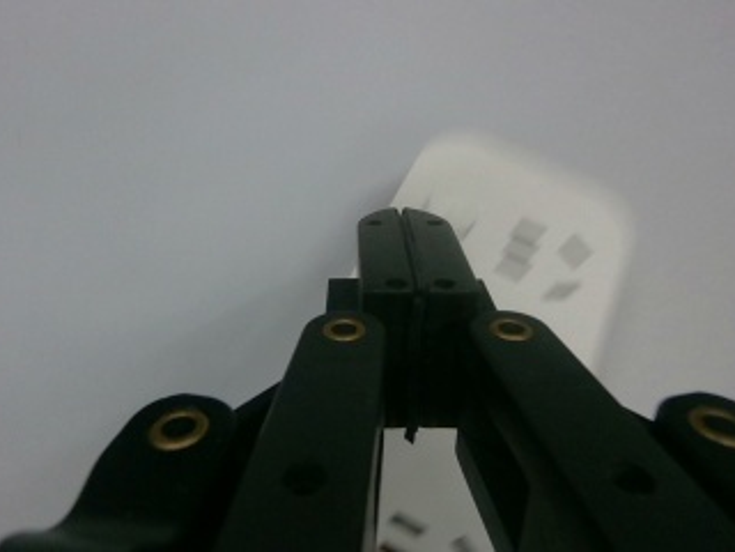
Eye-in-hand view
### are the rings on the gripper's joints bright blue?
no, they're brass-coloured

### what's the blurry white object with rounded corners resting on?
a plain pale grey surface

### Distance from camera: which is greater, the point at (x=449, y=104) or the point at (x=524, y=247)?
the point at (x=449, y=104)

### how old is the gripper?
Can't tell the gripper's age from a photo.

